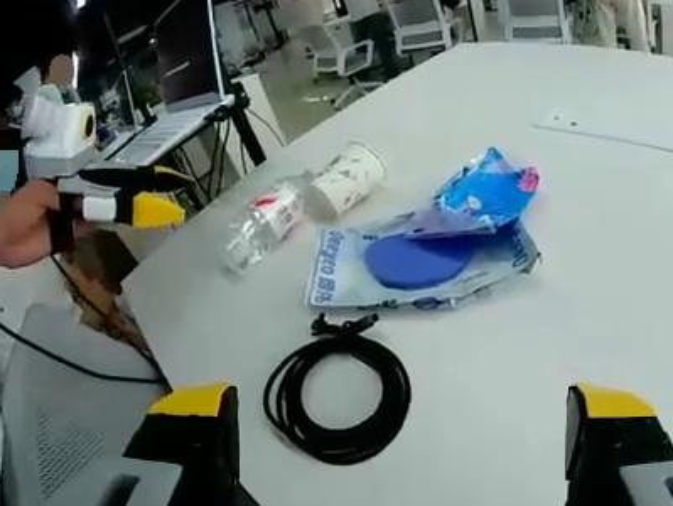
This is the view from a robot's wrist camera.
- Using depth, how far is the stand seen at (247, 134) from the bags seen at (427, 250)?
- 59.9 centimeters
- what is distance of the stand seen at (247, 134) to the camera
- 77.1 centimeters
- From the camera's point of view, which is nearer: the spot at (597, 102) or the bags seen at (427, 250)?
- the bags seen at (427, 250)
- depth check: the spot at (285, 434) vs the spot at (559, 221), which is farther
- the spot at (559, 221)
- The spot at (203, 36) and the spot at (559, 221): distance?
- 62.3 centimeters
